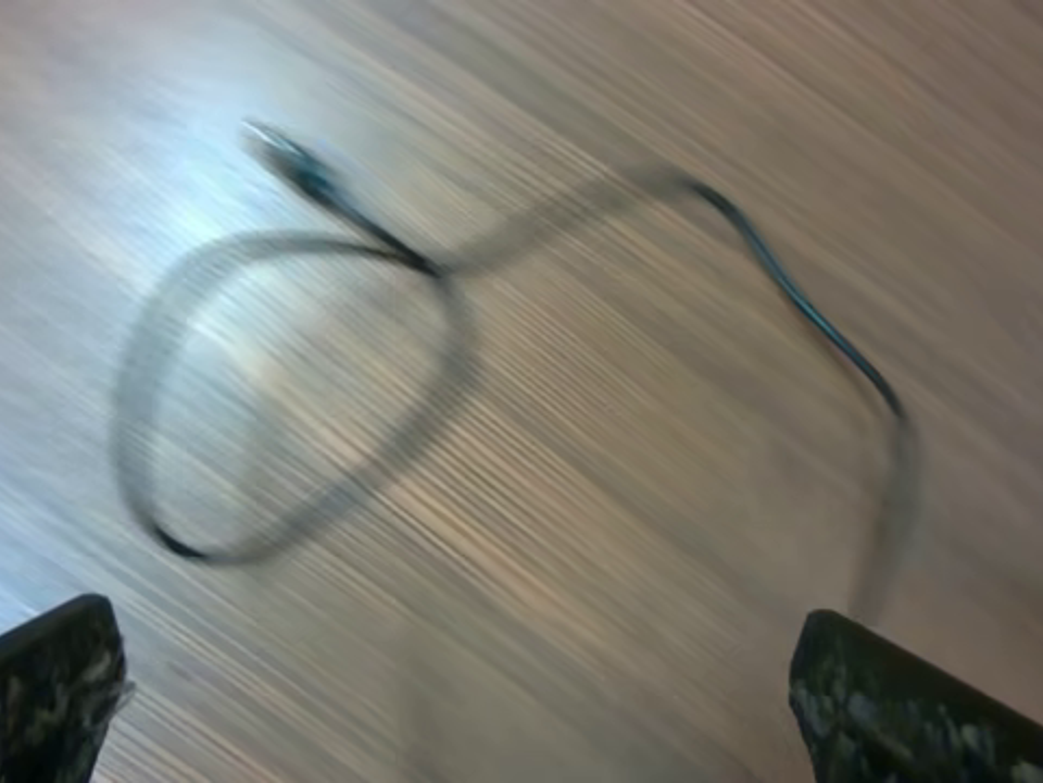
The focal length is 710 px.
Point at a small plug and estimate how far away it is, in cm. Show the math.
Position in the image: (287, 159)
Endpoints: (247, 125), (339, 198)
Size in the image = √((339 - 247)² + (198 - 125)²) = 117 px
Physical size ≈ 4.1 cm
Distance = focal length × physical size / size in the image = 710 × 4.1 / 117 = 24.9 cm
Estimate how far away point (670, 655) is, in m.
0.23
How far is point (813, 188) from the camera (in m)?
0.25
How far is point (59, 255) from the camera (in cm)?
23.3
